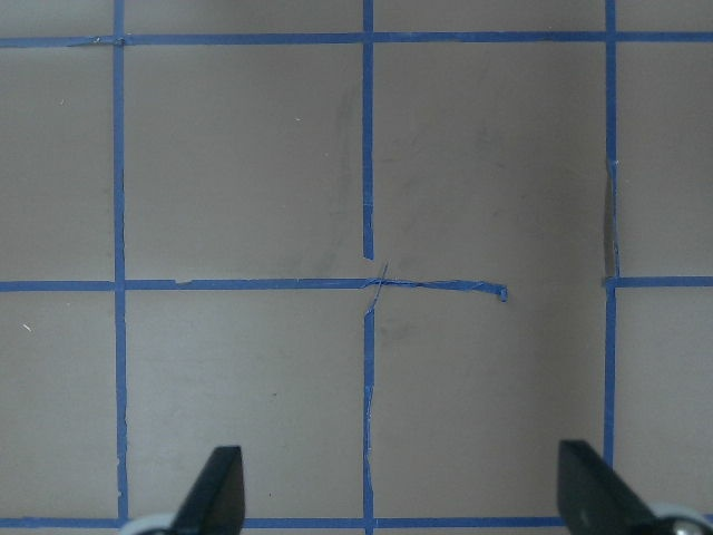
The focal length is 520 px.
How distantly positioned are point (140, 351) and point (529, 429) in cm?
39.5

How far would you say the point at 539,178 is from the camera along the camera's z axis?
1.670 feet

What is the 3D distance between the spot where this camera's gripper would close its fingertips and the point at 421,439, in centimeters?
37.9

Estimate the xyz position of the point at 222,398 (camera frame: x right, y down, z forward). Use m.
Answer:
(-0.137, 0.131, 0.518)

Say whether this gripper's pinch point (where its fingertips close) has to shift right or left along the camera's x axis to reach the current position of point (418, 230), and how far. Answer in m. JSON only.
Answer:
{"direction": "right", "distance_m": 0.047}

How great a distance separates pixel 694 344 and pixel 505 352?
0.620ft

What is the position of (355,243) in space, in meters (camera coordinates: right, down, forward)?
(-0.003, -0.024, 0.512)

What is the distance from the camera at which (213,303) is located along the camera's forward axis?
514 millimetres

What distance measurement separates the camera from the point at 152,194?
0.510 m

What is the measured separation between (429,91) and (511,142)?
94 mm

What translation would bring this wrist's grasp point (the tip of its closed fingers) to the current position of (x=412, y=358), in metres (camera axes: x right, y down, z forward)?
(0.042, 0.033, 0.355)

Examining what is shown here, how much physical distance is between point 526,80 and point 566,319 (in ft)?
0.779

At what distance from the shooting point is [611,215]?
0.510 meters

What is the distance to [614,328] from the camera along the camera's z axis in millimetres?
513

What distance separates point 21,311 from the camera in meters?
0.515

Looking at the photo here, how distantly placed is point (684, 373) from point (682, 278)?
96 millimetres

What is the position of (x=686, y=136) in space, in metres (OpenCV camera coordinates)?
(0.322, -0.129, 0.507)

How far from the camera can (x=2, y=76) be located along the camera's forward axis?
50.3 centimetres

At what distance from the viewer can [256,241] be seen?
51.2cm

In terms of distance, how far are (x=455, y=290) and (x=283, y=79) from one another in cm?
26.6

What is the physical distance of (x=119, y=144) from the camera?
50.7 cm

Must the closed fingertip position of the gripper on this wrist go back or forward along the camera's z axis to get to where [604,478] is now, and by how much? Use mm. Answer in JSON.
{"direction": "back", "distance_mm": 38}
